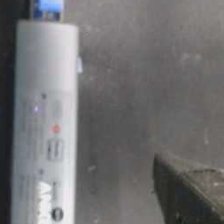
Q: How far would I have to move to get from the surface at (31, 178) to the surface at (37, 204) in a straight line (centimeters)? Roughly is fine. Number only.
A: 1
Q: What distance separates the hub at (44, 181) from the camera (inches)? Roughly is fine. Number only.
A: 7
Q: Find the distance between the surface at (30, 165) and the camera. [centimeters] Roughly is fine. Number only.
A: 18
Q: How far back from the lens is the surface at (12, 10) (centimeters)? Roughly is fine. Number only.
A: 19
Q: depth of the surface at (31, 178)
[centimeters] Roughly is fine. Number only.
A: 18
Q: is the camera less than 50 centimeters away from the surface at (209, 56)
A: Yep
